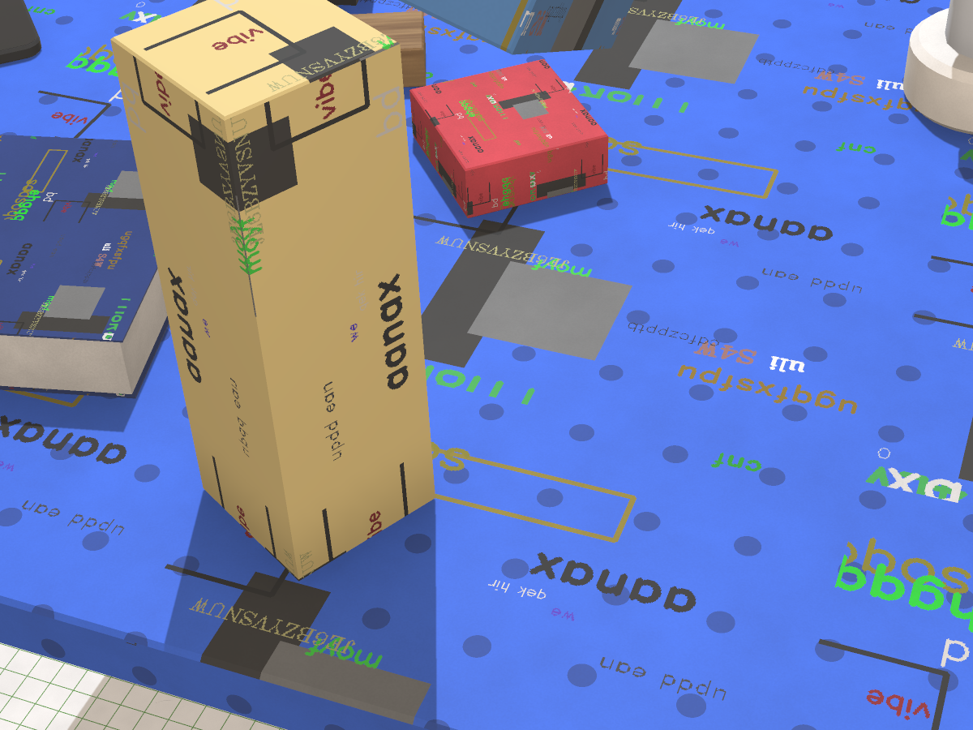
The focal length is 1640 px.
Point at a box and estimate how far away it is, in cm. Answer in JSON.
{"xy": [286, 264], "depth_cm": 54.0}
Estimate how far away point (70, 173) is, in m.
0.79
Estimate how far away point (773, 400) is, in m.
0.70
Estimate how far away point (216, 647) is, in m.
0.60
